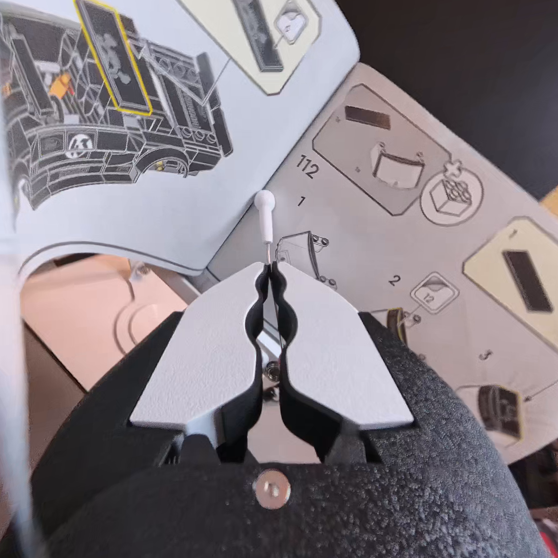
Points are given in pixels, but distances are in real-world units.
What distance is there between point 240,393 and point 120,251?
9.0cm

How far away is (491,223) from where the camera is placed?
126 millimetres

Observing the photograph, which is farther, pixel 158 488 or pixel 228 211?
pixel 228 211

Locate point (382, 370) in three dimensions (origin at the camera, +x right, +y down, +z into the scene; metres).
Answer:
(0.027, 0.024, 0.076)

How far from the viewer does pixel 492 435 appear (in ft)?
0.475

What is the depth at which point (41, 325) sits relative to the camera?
0.818 feet

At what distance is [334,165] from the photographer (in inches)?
5.35

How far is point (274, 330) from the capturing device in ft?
0.498

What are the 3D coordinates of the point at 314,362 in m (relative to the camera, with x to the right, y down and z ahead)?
(0.009, 0.022, 0.078)

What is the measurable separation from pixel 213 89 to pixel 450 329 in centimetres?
14.4

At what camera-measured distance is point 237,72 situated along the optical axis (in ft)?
0.350

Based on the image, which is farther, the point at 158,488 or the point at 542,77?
the point at 542,77

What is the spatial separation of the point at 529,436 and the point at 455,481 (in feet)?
0.424

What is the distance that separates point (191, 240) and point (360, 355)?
9.7 centimetres

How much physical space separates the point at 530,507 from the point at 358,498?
2.305m

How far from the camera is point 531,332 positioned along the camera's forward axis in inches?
5.21

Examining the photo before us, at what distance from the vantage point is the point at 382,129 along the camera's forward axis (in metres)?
0.128

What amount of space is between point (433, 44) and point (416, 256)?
8.6 cm

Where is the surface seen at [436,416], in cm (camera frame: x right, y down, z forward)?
(3.5, 3.1, 6.5)

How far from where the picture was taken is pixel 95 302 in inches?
11.30
